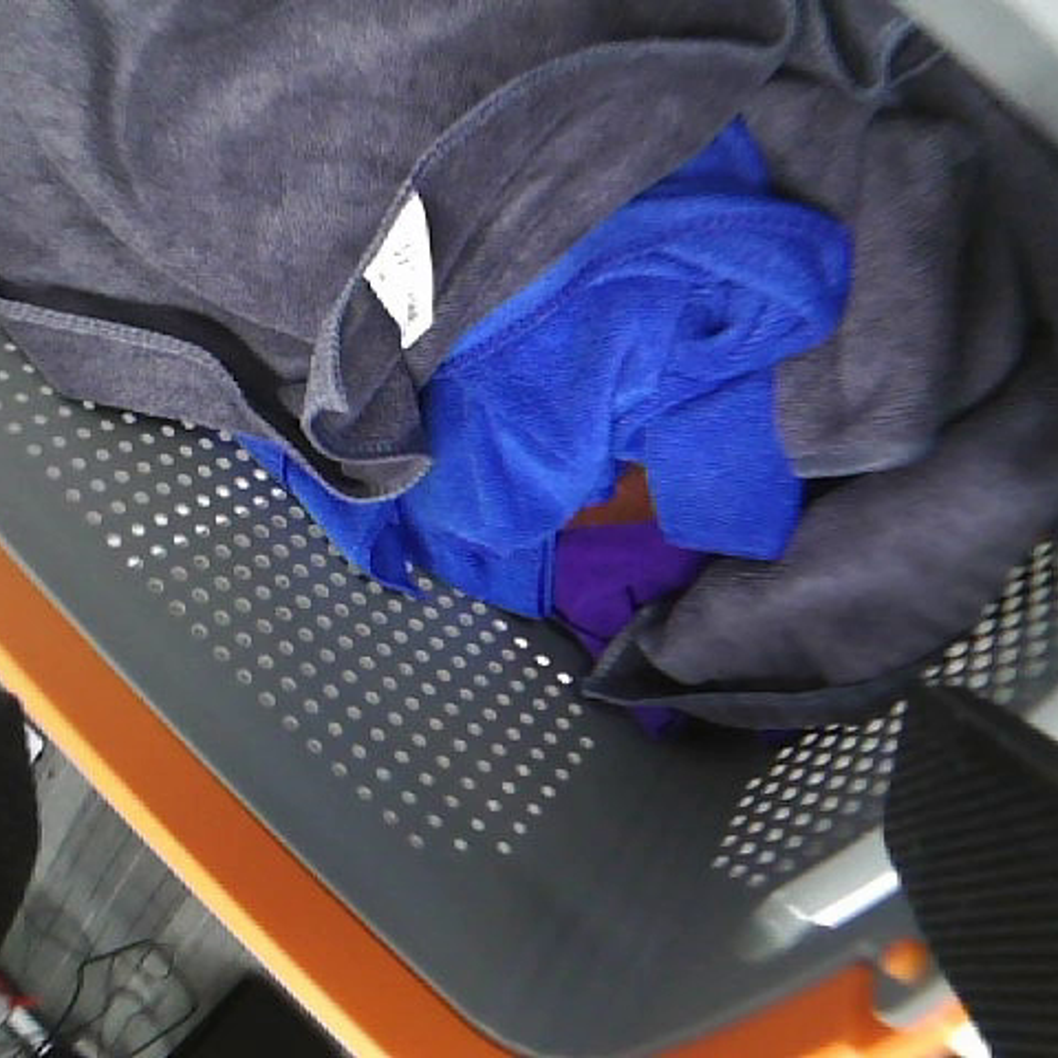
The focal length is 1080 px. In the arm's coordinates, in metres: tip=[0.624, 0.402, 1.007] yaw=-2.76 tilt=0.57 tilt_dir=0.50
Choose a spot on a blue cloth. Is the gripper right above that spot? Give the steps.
Blue cloth: pixel (644, 378)
Spot straight below the gripper: (879, 336)
Error right in the image ≈ -0.063 m
Error up in the image ≈ -0.025 m
Image right, in the arm's axes = (cos(yaw), sin(yaw)) = (cos(-2.76), sin(-2.76)) = (-0.928, -0.372)
Image up, in the arm's axes = (-sin(yaw), cos(yaw)) = (0.372, -0.928)
Move = error right × image right + error up × image up = -0.063 × (-0.928, -0.372) + (-0.025) × (0.372, -0.928) = (0.049, 0.047) m
Target = tip + move = (0.624, 0.402) + (0.049, 0.047) = (0.673, 0.449) m
Distance to move = √(0.049² + 0.047²) = 0.068 m
Lined up (within 0.02 m)? 0.068 ≥ 0.02, so no
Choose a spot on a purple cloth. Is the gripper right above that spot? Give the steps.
Purple cloth: pixel (622, 583)
Spot straight below the gripper: (879, 336)
Error right in the image ≈ -0.076 m
Error up in the image ≈ -0.113 m
Image right, in the arm's axes = (cos(yaw), sin(yaw)) = (cos(-2.76), sin(-2.76)) = (-0.928, -0.372)
Image up, in the arm's axes = (-sin(yaw), cos(yaw)) = (0.372, -0.928)
Move = error right × image right + error up × image up = -0.076 × (-0.928, -0.372) + (-0.113) × (0.372, -0.928) = (0.028, 0.133) m
Target = tip + move = (0.624, 0.402) + (0.028, 0.133) = (0.652, 0.535) m
Distance to move = √(0.028² + 0.133²) = 0.136 m
Lined up (within 0.02 m)? 0.136 ≥ 0.02, so no
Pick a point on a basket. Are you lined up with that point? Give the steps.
Basket: pixel (270, 638)
Spot straight below the gripper: (879, 336)
Error right in the image ≈ -0.159 m
Error up in the image ≈ -0.116 m
Image right, in the arm's axes = (cos(yaw), sin(yaw)) = (cos(-2.76), sin(-2.76)) = (-0.928, -0.372)
Image up, in the arm's axes = (-sin(yaw), cos(yaw)) = (0.372, -0.928)
Move = error right × image right + error up × image up = -0.159 × (-0.928, -0.372) + (-0.116) × (0.372, -0.928) = (0.104, 0.167) m
Target = tip + move = (0.624, 0.402) + (0.104, 0.167) = (0.728, 0.569) m
Distance to move = √(0.104² + 0.167²) = 0.197 m
Lined up (within 0.02 m)? 0.197 ≥ 0.02, so no
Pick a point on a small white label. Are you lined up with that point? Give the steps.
Small white label: pixel (402, 276)
Spot straight below the gripper: (879, 336)
Error right in the image ≈ -0.105 m
Error up in the image ≈ 0.011 m
Image right, in the arm's axes = (cos(yaw), sin(yaw)) = (cos(-2.76), sin(-2.76)) = (-0.928, -0.372)
Image up, in the arm's axes = (-sin(yaw), cos(yaw)) = (0.372, -0.928)
Move = error right × image right + error up × image up = -0.105 × (-0.928, -0.372) + 0.011 × (0.372, -0.928) = (0.102, 0.029) m
Target = tip + move = (0.624, 0.402) + (0.102, 0.029) = (0.726, 0.431) m
Distance to move = √(0.102² + 0.029²) = 0.106 m
Lined up (within 0.02 m)? 0.106 ≥ 0.02, so no
